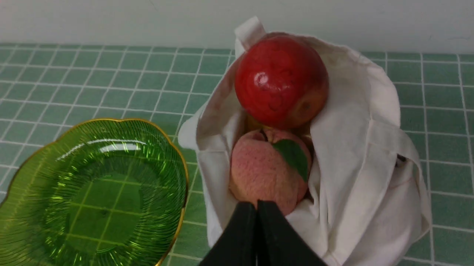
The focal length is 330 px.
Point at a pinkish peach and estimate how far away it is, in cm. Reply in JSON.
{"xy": [259, 169], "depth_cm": 28.1}
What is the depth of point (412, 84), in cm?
50.3
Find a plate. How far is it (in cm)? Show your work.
Pixel: (100, 184)
Edge pixels: (7, 192), (188, 192)
Size in the image = 188 − 7 = 181 px
Actual size ≈ 25.5 cm
Depth = focal length × actual size ÷ size in the image = 330 × 25.5 ÷ 181 = 46.5 cm
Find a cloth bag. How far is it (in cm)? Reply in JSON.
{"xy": [355, 155], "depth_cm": 29.4}
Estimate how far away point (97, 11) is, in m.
0.566
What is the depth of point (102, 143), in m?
0.485
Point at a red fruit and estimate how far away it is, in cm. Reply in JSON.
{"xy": [281, 79], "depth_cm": 27.0}
